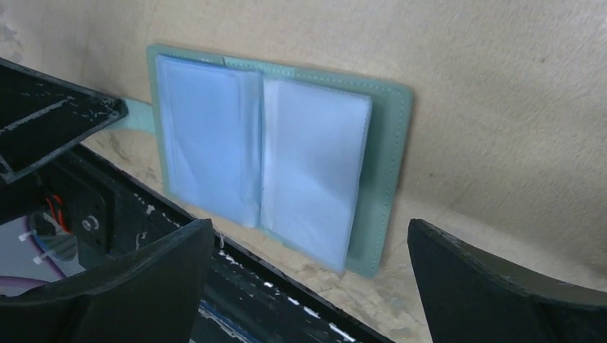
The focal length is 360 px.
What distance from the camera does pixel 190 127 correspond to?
22.0 cm

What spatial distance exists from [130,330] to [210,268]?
0.623ft

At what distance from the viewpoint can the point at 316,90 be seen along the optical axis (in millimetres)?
171

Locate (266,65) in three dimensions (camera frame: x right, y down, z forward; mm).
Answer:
(-19, -54, 181)

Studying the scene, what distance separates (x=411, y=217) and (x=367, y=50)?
0.083 meters

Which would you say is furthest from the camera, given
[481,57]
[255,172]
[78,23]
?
[78,23]

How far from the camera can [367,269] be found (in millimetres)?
200

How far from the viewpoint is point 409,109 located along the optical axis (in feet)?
0.511

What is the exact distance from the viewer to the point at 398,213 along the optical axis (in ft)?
0.582

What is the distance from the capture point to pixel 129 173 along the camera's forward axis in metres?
0.277

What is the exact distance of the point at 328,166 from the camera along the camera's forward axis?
183 millimetres

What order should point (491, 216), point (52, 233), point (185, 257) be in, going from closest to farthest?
point (185, 257), point (491, 216), point (52, 233)

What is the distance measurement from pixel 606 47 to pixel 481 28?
0.134 feet

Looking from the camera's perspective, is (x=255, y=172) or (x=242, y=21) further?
(x=255, y=172)

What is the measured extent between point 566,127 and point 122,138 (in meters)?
0.271

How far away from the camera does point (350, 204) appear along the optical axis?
0.612 ft

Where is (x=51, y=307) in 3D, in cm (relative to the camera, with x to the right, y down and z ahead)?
(-4.0, 2.2, 5.7)

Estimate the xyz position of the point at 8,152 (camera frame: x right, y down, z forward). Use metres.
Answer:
(-0.154, -0.010, 0.186)

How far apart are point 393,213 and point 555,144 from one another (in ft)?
0.251

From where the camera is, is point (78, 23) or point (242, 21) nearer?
point (242, 21)

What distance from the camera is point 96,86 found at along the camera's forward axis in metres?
0.257

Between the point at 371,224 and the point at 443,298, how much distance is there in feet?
0.270

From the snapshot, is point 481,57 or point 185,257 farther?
point 481,57
